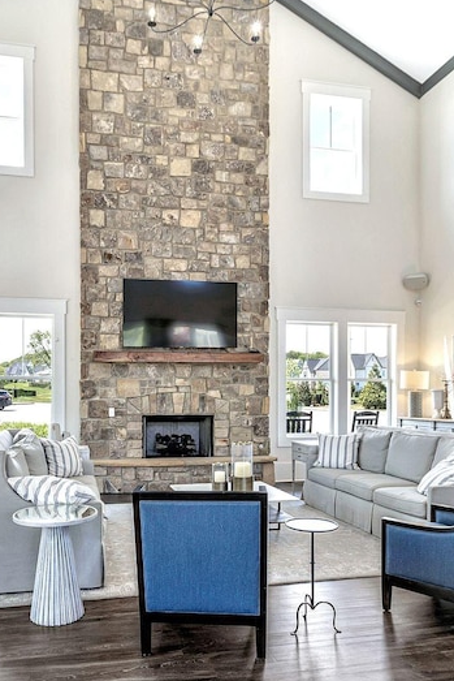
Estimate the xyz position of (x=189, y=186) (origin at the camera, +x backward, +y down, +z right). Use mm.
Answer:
(-8084, -1951, -511)

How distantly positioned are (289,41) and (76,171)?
11.4 ft

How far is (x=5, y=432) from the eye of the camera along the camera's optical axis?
4.51 meters

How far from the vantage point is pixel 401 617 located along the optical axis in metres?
3.36

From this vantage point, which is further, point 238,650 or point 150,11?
point 150,11

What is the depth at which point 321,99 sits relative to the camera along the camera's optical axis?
29.5ft

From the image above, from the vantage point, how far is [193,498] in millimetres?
2743

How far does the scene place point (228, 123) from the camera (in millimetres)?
8347

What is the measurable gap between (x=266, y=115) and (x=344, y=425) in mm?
4352

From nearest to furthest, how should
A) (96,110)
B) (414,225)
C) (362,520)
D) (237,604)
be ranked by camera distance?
(237,604) → (362,520) → (96,110) → (414,225)

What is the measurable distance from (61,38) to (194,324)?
394 cm

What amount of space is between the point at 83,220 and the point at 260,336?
2.73m

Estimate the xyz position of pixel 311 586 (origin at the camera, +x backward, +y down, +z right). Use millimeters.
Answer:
(-3545, 1463, 497)

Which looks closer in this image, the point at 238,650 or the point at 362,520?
the point at 238,650

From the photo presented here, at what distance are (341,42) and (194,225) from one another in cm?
340

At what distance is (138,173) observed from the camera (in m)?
7.91

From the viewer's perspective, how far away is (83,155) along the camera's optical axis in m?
7.75

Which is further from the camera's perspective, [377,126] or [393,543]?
[377,126]

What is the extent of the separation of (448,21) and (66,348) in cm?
621

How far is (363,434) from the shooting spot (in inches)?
249

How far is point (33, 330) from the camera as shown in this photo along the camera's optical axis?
7574 mm

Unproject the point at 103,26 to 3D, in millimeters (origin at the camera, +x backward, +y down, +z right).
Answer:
(-7926, -3888, -1574)

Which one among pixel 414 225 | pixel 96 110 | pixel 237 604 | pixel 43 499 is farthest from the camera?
pixel 414 225
